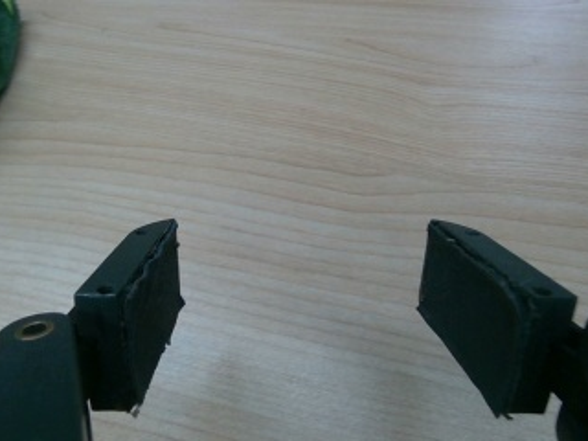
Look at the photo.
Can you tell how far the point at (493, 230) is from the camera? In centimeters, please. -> 15.0 cm
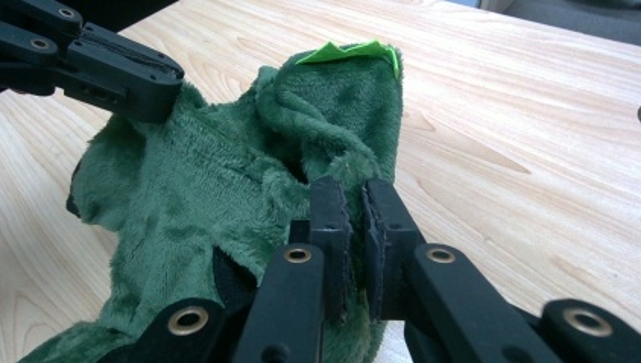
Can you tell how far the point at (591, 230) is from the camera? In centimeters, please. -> 19.4 cm
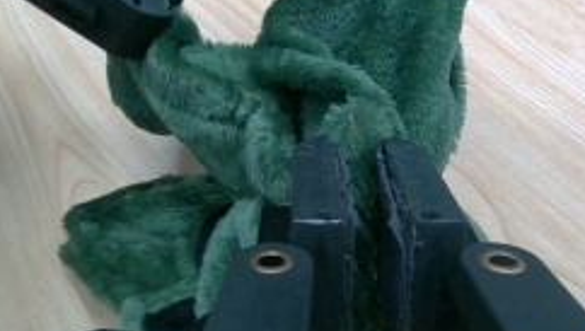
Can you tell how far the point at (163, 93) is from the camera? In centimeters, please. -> 15.8 cm
